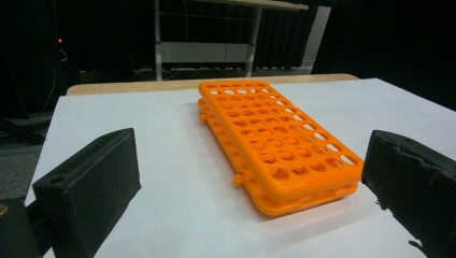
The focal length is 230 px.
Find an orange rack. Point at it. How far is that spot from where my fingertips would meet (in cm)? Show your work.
Where the fingertips would meet: at (248, 144), depth ≈ 11.4 cm
Orange rack: at (298, 169), depth ≈ 23.5 cm
Ahead = object depth - fingertip depth = 23.5 - 11.4 = 12.1 cm
Right of the fingertips ≈ 6.1 cm
Down from the fingertips ≈ 3.3 cm
Straight-line distance = sqrt(ahead^2 + right^2 + down^2) = sqrt(12.1^2 + 6.1^2 + 3.3^2) = 13.9 cm
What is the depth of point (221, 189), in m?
0.26
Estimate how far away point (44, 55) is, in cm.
115.6
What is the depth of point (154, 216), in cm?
21.9
